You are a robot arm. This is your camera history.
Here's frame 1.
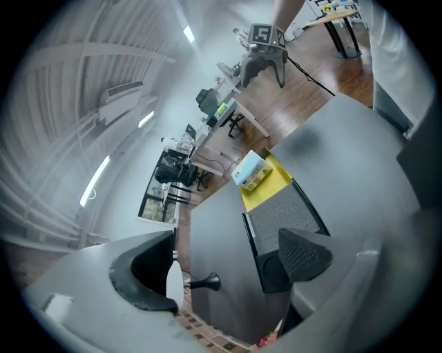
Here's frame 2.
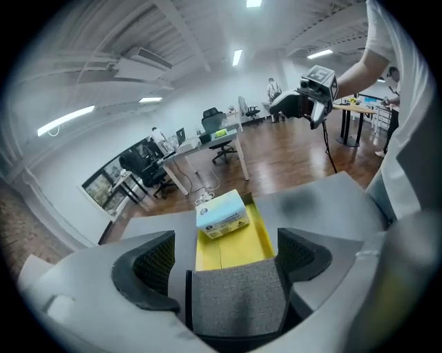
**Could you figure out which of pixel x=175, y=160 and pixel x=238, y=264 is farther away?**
Pixel x=175, y=160.

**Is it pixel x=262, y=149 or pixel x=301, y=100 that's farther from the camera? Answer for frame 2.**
Pixel x=262, y=149 is farther.

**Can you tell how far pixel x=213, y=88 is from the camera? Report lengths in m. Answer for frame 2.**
I'd estimate 3.25 meters.

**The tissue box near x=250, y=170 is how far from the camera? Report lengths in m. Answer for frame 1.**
0.35 meters, roughly.

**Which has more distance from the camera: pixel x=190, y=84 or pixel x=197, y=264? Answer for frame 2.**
That would be pixel x=190, y=84.

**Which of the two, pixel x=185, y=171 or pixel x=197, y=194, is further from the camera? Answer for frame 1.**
That's pixel x=197, y=194.

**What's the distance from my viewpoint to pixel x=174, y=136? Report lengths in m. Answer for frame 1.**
I'd say 4.65 meters.

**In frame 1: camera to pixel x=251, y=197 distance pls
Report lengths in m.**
The depth is 0.41 meters.

